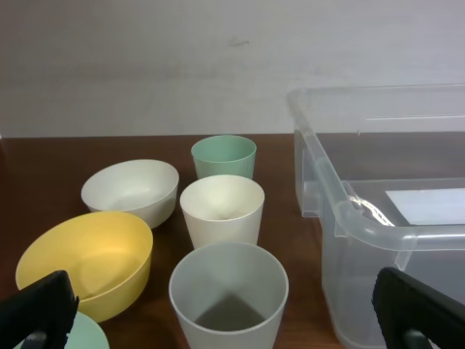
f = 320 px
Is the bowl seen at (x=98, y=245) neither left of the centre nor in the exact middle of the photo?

no

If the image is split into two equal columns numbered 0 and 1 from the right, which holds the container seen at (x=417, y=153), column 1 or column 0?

column 0

